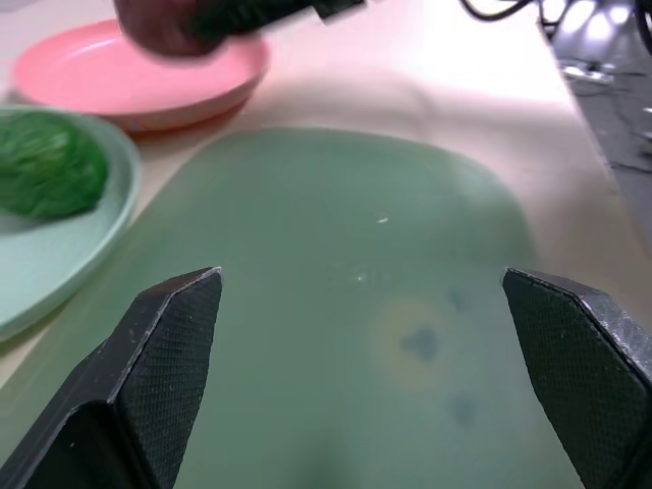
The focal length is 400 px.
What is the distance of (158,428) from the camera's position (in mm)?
65

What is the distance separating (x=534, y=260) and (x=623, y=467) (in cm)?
16.5

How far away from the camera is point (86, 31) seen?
0.365 m

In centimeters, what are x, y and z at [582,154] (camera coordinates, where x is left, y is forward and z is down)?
(-18.5, 28.7, -6.6)

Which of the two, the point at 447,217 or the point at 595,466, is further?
the point at 447,217

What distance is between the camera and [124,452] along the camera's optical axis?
5.9 centimetres

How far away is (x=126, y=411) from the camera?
0.058 metres

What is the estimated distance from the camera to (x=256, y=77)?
304 mm

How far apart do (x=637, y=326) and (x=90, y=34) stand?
45.6cm

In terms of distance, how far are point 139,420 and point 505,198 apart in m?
0.237

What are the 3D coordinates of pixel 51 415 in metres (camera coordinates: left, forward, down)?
(0.038, 0.054, 0.023)

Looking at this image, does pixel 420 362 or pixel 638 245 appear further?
pixel 638 245

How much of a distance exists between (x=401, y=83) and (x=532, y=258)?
0.211 metres

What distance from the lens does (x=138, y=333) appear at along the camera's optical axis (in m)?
0.066

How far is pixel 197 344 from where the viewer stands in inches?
3.31

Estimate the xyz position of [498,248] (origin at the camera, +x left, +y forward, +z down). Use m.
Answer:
(-0.093, 0.215, 0.001)

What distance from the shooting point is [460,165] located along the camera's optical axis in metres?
0.267

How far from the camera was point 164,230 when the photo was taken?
0.212 m

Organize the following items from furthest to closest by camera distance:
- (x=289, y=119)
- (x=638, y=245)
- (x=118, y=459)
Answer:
1. (x=289, y=119)
2. (x=638, y=245)
3. (x=118, y=459)

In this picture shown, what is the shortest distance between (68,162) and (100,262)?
6.0 centimetres

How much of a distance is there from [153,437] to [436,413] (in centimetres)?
11.6

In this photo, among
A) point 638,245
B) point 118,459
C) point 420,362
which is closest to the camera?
point 118,459
